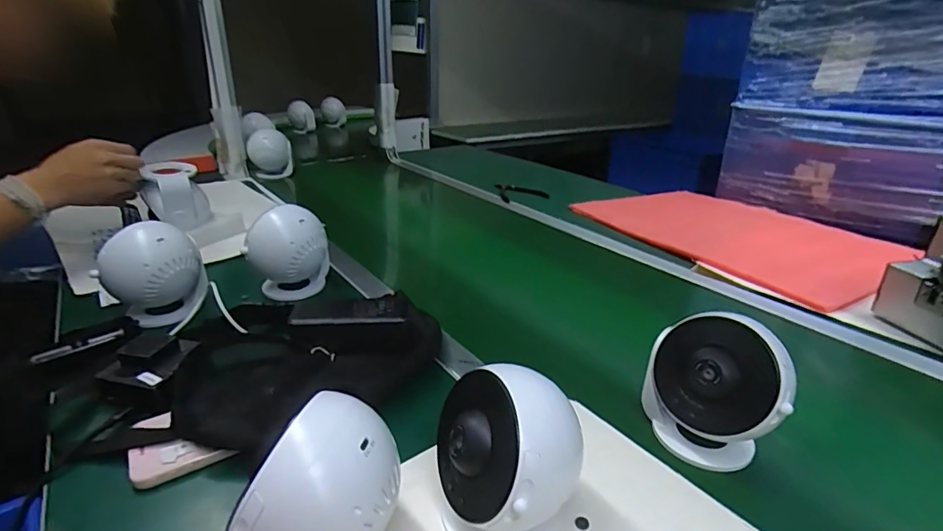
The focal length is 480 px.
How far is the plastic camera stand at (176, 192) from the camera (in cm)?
82.7
